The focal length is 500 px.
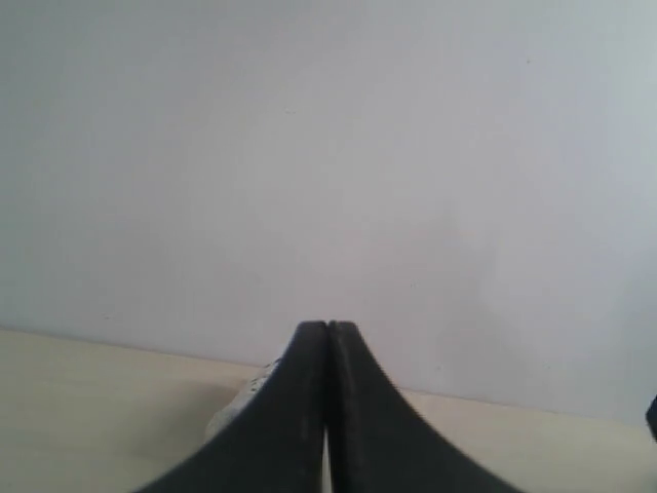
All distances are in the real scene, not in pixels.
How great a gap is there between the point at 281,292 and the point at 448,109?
0.35 m

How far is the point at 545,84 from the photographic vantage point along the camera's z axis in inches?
29.27

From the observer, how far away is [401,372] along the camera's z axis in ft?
2.62

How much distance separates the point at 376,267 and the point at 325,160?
177 millimetres

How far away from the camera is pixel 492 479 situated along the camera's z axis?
62 mm

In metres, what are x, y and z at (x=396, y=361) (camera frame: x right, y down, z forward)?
(0.109, 0.214, 0.791)

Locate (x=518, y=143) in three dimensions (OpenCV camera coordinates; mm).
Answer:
(285, -120, 755)

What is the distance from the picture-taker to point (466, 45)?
0.70m

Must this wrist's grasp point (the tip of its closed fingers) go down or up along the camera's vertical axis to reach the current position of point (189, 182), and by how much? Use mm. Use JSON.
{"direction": "up", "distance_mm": 85}

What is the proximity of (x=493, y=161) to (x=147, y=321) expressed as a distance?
539 millimetres

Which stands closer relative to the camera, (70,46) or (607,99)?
(70,46)

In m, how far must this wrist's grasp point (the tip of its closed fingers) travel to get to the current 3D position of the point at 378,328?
0.67

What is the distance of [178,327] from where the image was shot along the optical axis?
688mm

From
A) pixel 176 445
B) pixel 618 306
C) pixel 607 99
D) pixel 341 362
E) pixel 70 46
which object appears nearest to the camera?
pixel 341 362

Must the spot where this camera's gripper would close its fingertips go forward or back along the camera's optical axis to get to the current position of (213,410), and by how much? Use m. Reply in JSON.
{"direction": "forward", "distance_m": 0.472}

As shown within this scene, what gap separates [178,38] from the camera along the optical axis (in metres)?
0.61

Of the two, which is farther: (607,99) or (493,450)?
(607,99)

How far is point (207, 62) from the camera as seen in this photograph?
622mm

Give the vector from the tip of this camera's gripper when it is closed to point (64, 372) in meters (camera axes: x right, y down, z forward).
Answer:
(-0.298, 0.136, 0.457)

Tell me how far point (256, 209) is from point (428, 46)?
1.047ft

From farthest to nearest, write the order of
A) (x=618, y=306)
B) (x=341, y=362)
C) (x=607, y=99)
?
1. (x=618, y=306)
2. (x=607, y=99)
3. (x=341, y=362)

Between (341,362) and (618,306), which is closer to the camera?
(341,362)

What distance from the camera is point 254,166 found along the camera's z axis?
26.17 inches

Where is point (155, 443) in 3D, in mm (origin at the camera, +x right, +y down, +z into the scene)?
(-170, 217, 506)

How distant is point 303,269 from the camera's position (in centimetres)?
71.5

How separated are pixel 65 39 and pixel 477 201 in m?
0.58

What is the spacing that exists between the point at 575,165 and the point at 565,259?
15.2 cm
